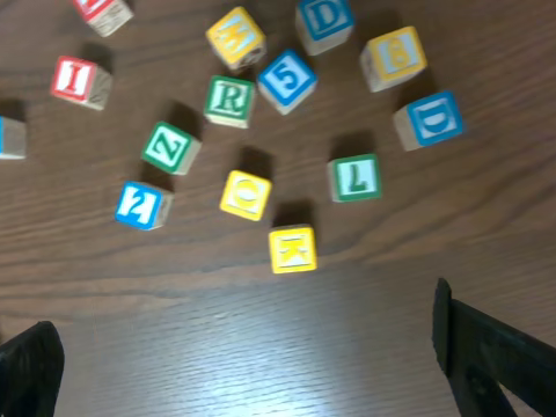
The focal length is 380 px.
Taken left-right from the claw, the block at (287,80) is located 0.035 m right.
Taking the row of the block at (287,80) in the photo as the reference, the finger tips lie below it.
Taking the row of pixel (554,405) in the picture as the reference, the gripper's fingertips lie above it.
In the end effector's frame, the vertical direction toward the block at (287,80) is up.
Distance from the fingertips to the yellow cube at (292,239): 0.177 m.
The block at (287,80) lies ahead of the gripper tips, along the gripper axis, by 0.204 m.
